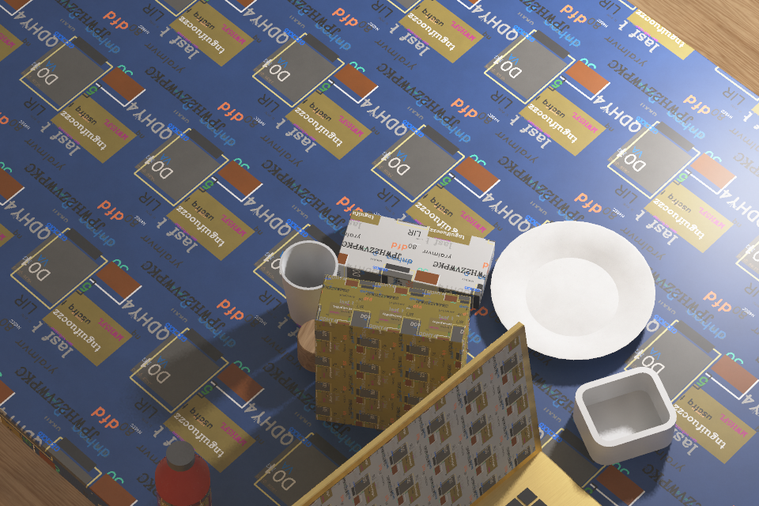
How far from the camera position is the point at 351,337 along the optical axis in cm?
317.7

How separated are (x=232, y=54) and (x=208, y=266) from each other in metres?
0.305

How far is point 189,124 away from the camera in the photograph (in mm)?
3556

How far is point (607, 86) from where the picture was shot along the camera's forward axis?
359.3cm

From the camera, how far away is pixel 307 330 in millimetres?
3353

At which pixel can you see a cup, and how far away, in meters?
(306, 277), 3.400 meters

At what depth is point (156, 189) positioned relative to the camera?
3.504m

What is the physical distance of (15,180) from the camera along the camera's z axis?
3.509 metres

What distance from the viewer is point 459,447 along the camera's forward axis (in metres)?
3.181

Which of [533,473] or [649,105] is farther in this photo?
[649,105]

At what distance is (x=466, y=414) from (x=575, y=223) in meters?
0.391

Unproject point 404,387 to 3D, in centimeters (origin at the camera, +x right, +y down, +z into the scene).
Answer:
(2.7, 14.5, 324.4)

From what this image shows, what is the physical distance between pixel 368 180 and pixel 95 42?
385mm

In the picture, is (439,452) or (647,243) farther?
(647,243)

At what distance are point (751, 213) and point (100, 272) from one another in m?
0.758

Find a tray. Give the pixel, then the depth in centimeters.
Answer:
(624, 416), 334.1 centimeters

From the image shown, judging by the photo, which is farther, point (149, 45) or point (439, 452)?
point (149, 45)

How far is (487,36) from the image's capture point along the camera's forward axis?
3.632 m

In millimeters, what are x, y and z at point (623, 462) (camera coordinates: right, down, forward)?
(269, 232, 3312)
